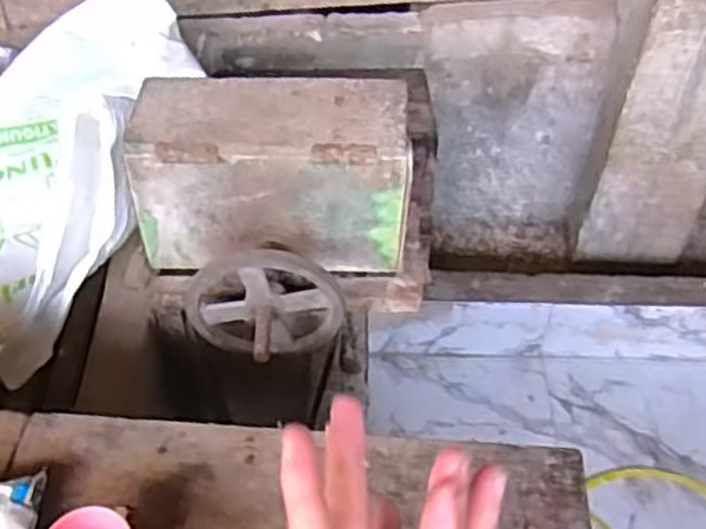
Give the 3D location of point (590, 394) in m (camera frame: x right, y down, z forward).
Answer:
(0.504, 0.278, 1.823)

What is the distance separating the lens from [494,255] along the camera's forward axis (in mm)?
2167

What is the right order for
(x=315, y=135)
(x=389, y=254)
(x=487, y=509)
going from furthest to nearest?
(x=389, y=254), (x=315, y=135), (x=487, y=509)

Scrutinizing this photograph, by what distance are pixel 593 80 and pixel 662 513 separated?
918 mm

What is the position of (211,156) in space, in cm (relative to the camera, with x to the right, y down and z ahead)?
(-17.5, -13.2, 99.1)

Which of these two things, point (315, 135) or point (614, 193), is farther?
point (614, 193)

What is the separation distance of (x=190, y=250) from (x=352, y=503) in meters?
0.850

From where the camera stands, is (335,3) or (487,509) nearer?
(487,509)

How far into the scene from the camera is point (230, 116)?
101.7 centimetres

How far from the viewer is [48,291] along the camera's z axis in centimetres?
115.5

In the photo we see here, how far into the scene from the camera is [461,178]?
2.062 meters

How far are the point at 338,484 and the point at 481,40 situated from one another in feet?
5.249

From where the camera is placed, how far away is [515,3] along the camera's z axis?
1772 mm

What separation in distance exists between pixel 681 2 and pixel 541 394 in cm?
84.0

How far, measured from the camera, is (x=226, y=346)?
1117mm

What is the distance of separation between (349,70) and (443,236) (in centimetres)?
56.8

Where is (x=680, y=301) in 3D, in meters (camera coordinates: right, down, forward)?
(0.670, 0.073, 1.760)

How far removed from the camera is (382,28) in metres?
1.742

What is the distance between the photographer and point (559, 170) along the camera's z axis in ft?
6.777

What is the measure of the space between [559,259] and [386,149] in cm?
123.1

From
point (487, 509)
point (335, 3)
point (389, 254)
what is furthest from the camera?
point (335, 3)

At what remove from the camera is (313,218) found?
3.529 ft
